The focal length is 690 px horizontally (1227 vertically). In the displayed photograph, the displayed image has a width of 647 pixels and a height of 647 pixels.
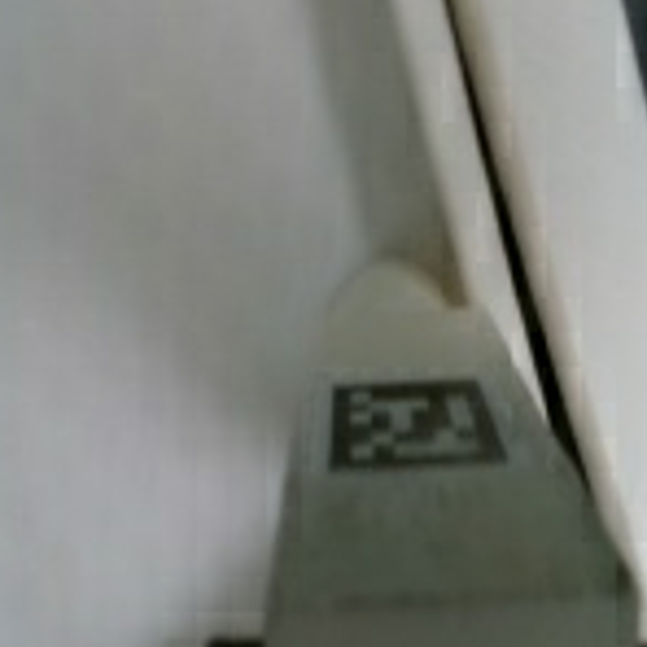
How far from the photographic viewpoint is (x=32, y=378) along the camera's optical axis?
0.14 meters

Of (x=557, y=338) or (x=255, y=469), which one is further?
(x=255, y=469)

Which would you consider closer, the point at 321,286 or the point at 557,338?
the point at 557,338

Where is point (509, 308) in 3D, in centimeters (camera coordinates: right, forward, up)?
(3.3, 12.0, 0.2)

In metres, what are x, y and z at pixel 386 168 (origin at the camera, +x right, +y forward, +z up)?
(0.013, 0.138, 0.018)

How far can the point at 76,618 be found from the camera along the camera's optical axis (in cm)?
15.1

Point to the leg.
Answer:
[426, 544]

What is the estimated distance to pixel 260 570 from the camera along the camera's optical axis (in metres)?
0.15

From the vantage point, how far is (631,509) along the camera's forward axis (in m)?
0.12

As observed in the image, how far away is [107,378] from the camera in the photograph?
0.14 meters

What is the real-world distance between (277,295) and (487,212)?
1.78 inches

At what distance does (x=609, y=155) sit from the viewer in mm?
108

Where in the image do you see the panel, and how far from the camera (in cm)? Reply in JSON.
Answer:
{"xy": [102, 281], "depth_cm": 14.3}

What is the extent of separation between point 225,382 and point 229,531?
1.8 centimetres

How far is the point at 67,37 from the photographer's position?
0.14 meters

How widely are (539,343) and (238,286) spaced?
0.06m

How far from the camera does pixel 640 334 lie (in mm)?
112

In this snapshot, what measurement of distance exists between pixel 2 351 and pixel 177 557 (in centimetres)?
4.2
